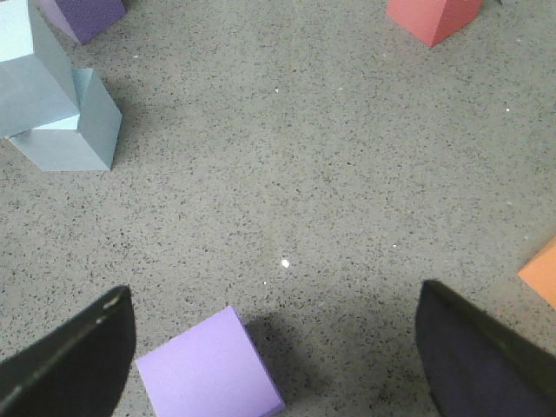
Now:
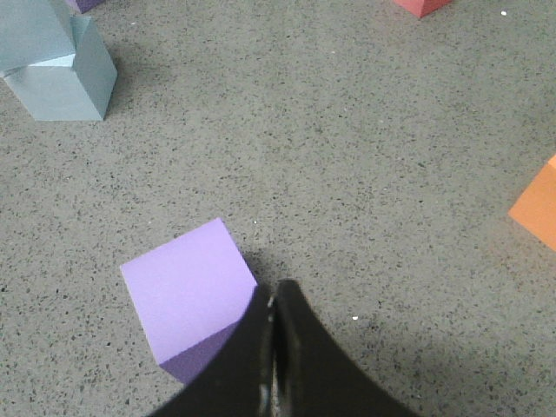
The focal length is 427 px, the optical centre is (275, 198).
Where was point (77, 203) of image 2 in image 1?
[89, 264]
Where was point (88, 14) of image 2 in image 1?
[88, 46]
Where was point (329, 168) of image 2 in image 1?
[338, 223]
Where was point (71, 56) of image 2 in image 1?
[76, 117]
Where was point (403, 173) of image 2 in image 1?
[412, 228]
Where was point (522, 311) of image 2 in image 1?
hidden
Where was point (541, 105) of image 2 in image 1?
[555, 150]
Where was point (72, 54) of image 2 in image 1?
[76, 115]
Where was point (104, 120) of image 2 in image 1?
[111, 170]
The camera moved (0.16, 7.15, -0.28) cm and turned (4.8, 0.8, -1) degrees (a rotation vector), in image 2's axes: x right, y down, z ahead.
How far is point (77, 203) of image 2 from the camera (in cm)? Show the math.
In image 1: (89, 264)
Lens distortion: small
Without the rotation = (89, 264) rotated by (-4.8, -0.8, 1) degrees = (77, 298)
Parallax in y = 298 - 203 = 95 px
Pixels from centre = 298 - 198 = 100 px
Depth = (focal length * move down - pixels from centre * move ahead) / parallax = (427 * 7.15 - 100 * (-0.28)) / 95 = (3053.05 - (-28)) / 95 = 3081.05 / 95 = 32.4 cm
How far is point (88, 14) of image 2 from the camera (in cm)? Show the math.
In image 1: (88, 46)
Lens distortion: small
Without the rotation = (88, 46) rotated by (-4.8, -0.8, 1) degrees = (88, 81)
Parallax in y = 81 - 14 = 67 px
Pixels from centre = 81 - 198 = -117 px
Depth = (focal length * move down - pixels from centre * move ahead) / parallax = (427 * 7.15 - (-117) * (-0.28)) / 67 = (3053.05 - 32.76) / 67 = 3020.29 / 67 = 45.1 cm
